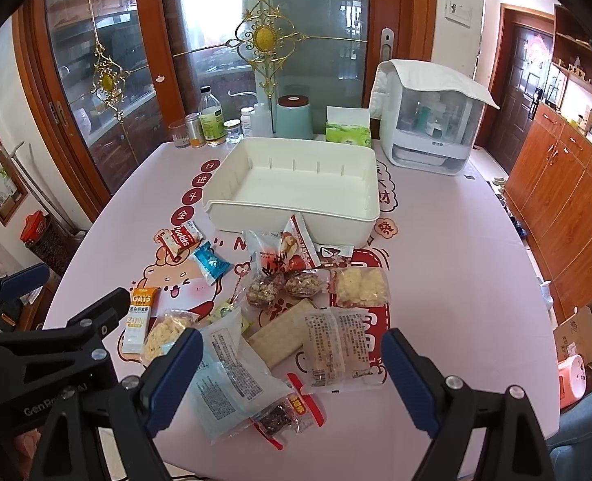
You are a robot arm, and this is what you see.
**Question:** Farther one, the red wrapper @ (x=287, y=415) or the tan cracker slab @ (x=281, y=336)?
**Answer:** the tan cracker slab

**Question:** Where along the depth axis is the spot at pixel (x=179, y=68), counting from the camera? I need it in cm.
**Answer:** 60.1 cm

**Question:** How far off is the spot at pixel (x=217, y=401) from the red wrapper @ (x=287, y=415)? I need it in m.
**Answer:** 0.087 m

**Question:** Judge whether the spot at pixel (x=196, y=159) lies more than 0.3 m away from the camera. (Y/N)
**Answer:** Y

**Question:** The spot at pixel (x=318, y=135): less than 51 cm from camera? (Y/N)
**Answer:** N

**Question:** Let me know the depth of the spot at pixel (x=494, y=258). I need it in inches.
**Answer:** 16.5 in

